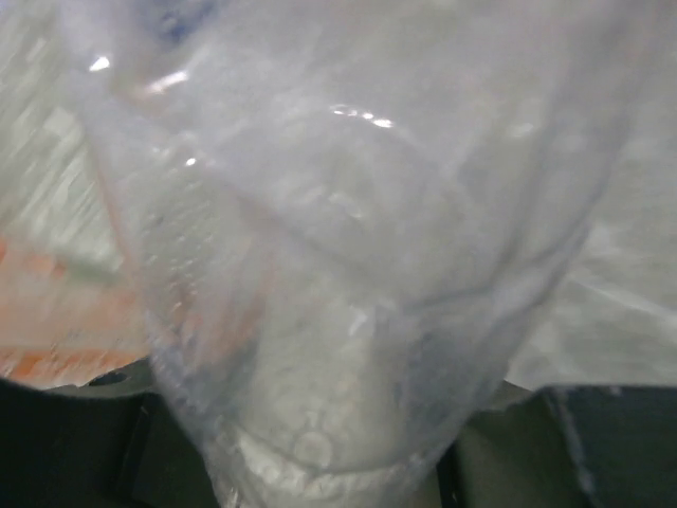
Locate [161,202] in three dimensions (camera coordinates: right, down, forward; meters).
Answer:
(-0.131, -0.040, 0.308)

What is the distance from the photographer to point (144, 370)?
0.265ft

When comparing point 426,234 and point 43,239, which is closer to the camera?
point 426,234

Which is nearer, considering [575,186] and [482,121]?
[575,186]

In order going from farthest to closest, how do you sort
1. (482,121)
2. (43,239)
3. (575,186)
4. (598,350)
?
1. (43,239)
2. (482,121)
3. (575,186)
4. (598,350)

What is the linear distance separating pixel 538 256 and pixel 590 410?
0.22 metres

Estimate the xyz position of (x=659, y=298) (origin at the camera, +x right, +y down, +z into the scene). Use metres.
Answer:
(0.164, 0.022, 0.208)

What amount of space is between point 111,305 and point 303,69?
0.698 ft

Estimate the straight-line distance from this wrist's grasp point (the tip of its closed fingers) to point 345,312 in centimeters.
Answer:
10.4

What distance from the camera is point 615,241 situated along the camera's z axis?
220 mm

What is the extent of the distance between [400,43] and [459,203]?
0.13 meters

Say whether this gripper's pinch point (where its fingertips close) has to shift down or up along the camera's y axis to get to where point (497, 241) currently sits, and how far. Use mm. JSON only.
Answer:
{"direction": "up", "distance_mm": 26}

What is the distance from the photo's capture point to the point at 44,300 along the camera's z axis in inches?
6.20

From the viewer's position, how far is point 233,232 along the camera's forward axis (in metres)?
0.28

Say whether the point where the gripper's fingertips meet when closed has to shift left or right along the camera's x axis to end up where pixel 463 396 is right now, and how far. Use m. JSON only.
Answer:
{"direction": "right", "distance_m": 0.026}

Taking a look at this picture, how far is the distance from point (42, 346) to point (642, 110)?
12.60 inches

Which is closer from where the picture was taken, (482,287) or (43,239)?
(482,287)

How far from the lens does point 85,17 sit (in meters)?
0.39

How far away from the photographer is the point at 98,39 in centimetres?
37.2

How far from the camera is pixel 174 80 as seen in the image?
0.34 metres

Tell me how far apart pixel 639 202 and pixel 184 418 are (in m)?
0.25

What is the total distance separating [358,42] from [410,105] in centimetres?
6.8

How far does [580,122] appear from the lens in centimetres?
24.0

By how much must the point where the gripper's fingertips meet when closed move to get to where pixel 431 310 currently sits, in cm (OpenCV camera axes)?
(6.0, 1.3, 8.8)

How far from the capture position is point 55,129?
1.199 feet

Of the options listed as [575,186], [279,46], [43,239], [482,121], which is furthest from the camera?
[43,239]

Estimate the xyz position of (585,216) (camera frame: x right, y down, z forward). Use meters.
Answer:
(0.137, -0.022, 0.227)
